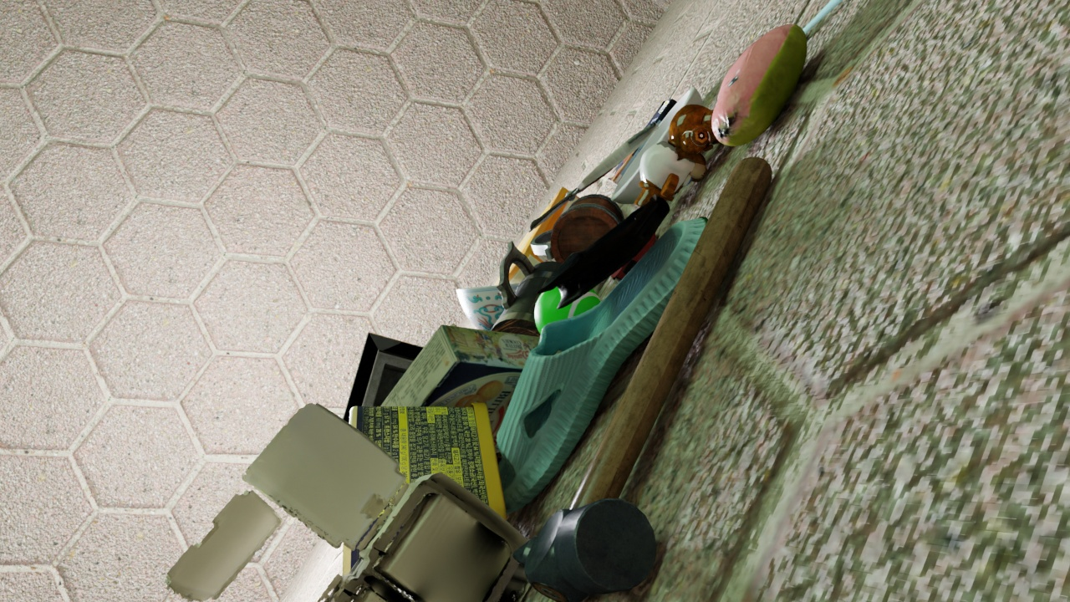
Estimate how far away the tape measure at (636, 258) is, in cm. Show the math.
Edges: (614, 279), (657, 237)
Real span across the line of sight ≈ 5.9 cm
Span in pixels = √((657 − 614)² + (279 − 237)²) = 60 px
Focal length ≈ 770 px
Distance = focal length × real span ÷ span in pixels = 770 × 5.9 ÷ 60 = 75.7 cm
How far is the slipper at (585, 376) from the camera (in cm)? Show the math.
Edges: (703, 219), (506, 509)
Real span across the line of sight ≈ 26.8 cm
Span in pixels = √((703 − 506)² + (509 − 219)²) = 351 px
Distance = focal length × real span ÷ span in pixels = 770 × 26.8 ÷ 351 = 58.8 cm
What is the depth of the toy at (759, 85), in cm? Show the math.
Edges: (795, 24), (719, 142)
Real span across the line of sight ≈ 11.4 cm
Span in pixels = √((795 − 719)² + (142 − 24)²) = 140 px
Distance = focal length × real span ÷ span in pixels = 770 × 11.4 ÷ 140 = 62.7 cm
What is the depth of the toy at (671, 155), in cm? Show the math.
Edges: (711, 110), (636, 203)
Real span across the line of sight ≈ 11.3 cm
Span in pixels = √((711 − 636)² + (203 − 110)²) = 119 px
Distance = focal length × real span ÷ span in pixels = 770 × 11.3 ÷ 119 = 73.1 cm
